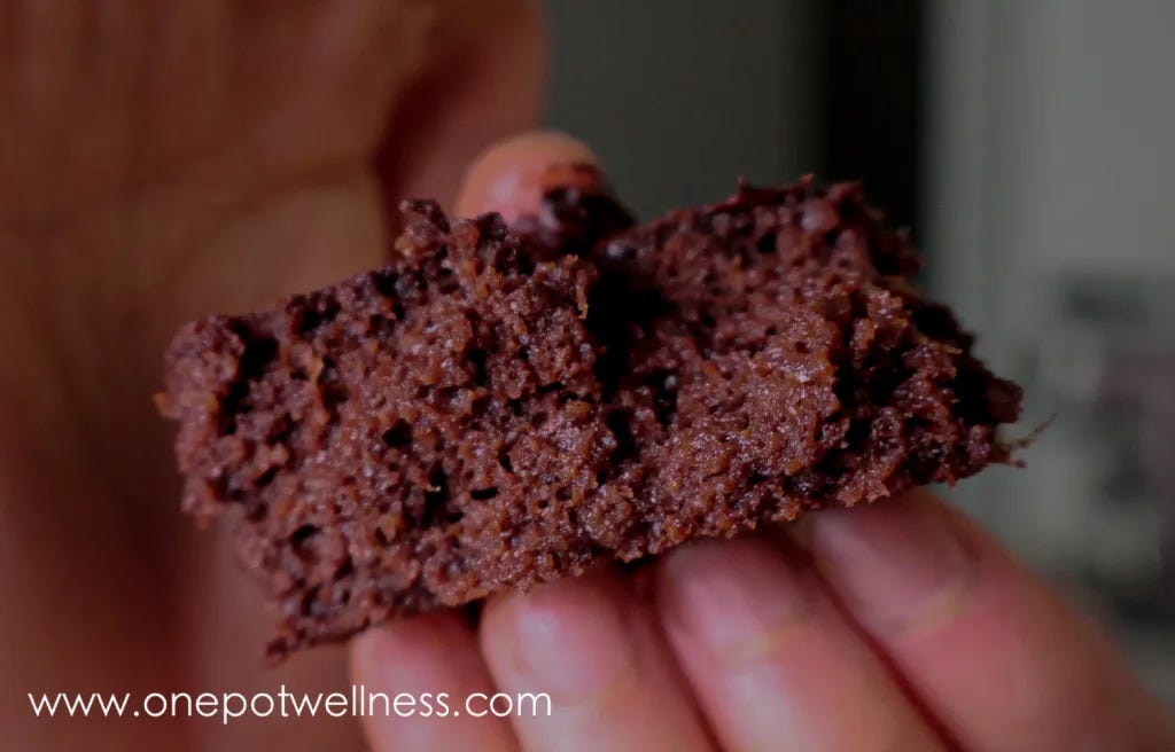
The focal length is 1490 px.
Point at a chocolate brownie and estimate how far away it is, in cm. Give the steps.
Position in the image: (568, 397)
Endpoints: (180, 467), (962, 333)
Size in the image = sqrt((962 - 180)**2 + (467 - 333)**2) = 793 px
Physical size ~ 6.0 cm
Distance = focal length * physical size / size in the image = 1490 * 6.0 / 793 = 11.3 cm
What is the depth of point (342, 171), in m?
0.152
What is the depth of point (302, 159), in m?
0.147
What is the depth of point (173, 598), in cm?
14.0
